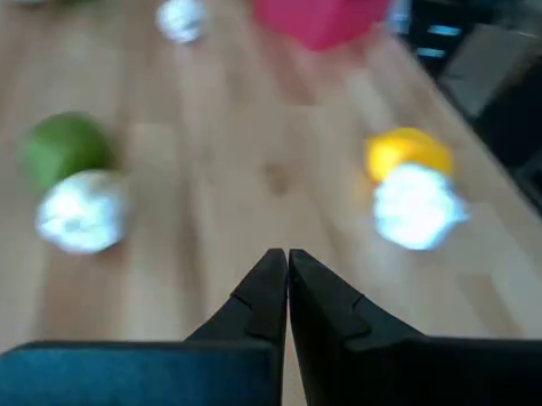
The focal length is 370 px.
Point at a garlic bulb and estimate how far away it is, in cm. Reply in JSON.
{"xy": [85, 208], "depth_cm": 18.5}
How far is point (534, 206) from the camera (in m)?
0.340
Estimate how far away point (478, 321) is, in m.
0.245
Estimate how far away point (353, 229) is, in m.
0.271
